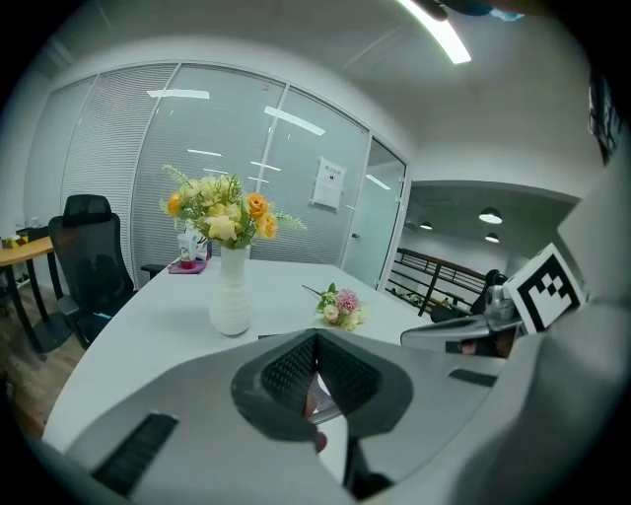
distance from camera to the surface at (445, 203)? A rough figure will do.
Estimated at 14 ft.

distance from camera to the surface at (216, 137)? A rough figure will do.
Estimated at 3 ft.

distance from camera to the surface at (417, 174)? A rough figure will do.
Estimated at 7 ft.

